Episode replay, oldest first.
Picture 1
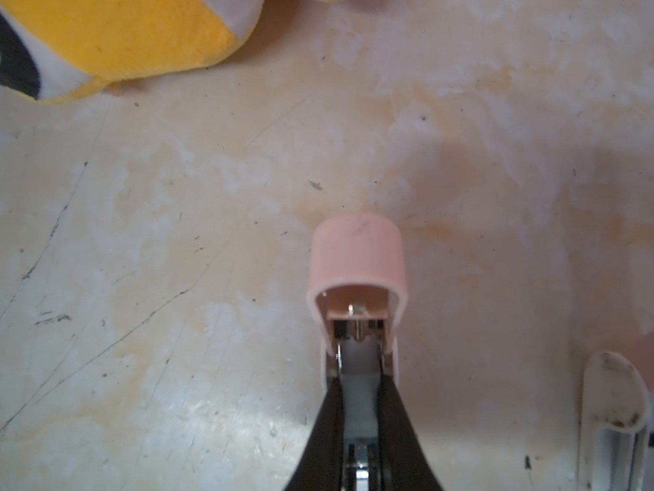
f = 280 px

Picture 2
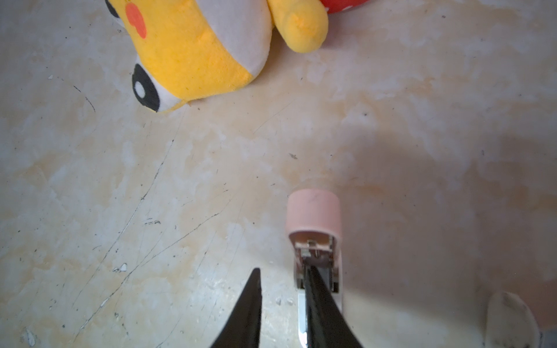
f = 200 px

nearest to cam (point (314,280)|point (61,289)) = Point (314,280)
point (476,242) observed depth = 12 cm
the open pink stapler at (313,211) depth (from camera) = 7 cm
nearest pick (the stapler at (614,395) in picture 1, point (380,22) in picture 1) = The stapler at (614,395) in picture 1
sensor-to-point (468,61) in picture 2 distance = 13 cm
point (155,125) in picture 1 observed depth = 14 cm
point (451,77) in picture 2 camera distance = 13 cm
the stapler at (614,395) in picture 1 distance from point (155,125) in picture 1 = 22 cm
